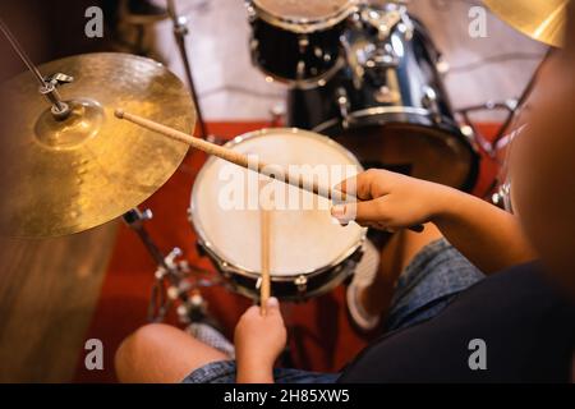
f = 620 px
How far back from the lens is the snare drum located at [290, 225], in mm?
1183
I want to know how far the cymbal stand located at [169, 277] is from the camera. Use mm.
1487
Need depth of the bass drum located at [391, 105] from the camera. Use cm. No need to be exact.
137
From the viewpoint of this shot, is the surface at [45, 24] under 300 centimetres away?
Yes
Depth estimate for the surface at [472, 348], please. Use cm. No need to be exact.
88
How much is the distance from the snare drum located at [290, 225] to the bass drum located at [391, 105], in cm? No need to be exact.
39
